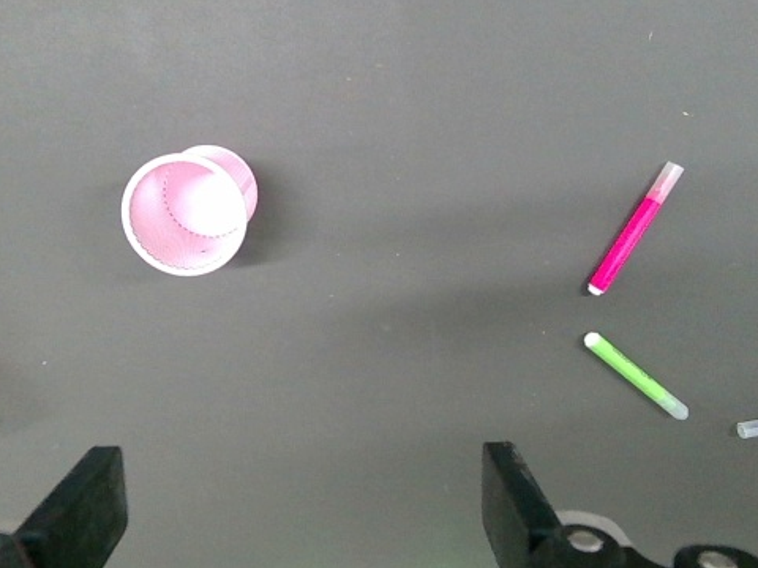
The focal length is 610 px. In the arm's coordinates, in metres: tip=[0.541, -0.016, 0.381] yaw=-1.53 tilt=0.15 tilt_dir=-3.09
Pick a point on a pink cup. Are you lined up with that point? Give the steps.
Pink cup: pixel (190, 199)
Going straight down, the gripper lands at: (331, 218)
Gap right in the image ≈ -0.121 m
Gap up in the image ≈ 0.021 m
Image right, in the arm's axes = (cos(yaw), sin(yaw)) = (cos(-1.53), sin(-1.53)) = (0.041, -0.999)
Image up, in the arm's axes = (-sin(yaw), cos(yaw)) = (0.999, 0.041)
Move = gap right × image right + gap up × image up = -0.121 × (0.041, -0.999) + 0.021 × (0.999, 0.041) = (0.016, 0.122) m
New position = tip + move = (0.541, -0.016) + (0.016, 0.122) = (0.557, 0.106) m
Length of the move = √(0.016² + 0.122²) = 0.123 m
Lined up (within 0.02 m)? 0.123 ≥ 0.02, so no
